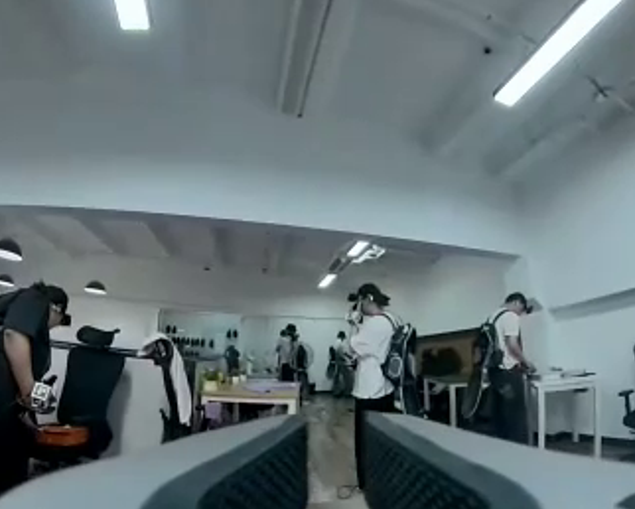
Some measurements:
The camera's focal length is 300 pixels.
[request] Please tell me the depth of pixel <196, 336> as seen from the camera.
[reply] Pixel <196, 336> lies at roughly 4.61 m from the camera.
[request] Pixel <320, 285> — depth?
[reply] From where the picture was taken, pixel <320, 285> is about 5.20 m away.
[request] Is pixel <403, 164> in front of pixel <432, 79>, as seen from the camera? True or false?
[reply] False
[request] What's the depth of pixel <501, 111> in this frame?
[reply] Pixel <501, 111> has a depth from the camera of 2.57 m.
[request] Is pixel <352, 137> nearer the camera than pixel <103, 352>, or is it the reverse?
[reply] Of pixel <352, 137> and pixel <103, 352>, the lower depth value goes to pixel <103, 352>.
[request] I'm wondering how far pixel <320, 285> is from pixel <196, 336>.
[reply] From pixel <196, 336> to pixel <320, 285> it is 2.27 m.
